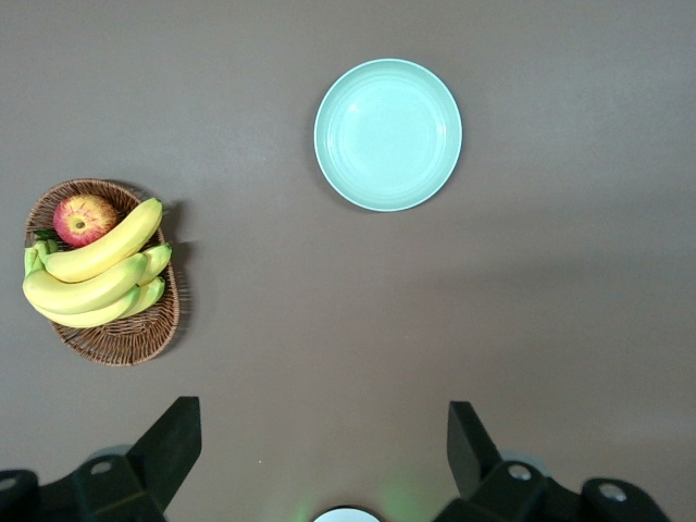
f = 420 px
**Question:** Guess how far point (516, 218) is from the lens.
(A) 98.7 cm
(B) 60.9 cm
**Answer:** B

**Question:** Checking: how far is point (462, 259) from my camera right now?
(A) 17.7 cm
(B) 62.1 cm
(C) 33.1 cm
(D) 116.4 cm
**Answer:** B

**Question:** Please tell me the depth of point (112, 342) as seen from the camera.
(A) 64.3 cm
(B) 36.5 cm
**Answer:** A

